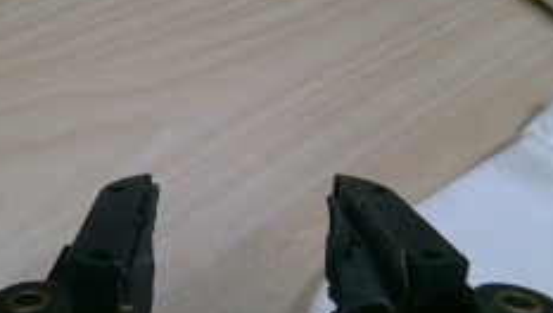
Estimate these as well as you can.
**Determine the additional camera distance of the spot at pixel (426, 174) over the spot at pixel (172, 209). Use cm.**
3.2

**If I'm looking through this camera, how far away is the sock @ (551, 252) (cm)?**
17.7

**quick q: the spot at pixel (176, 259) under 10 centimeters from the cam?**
no

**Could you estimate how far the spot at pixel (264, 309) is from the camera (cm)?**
14.1

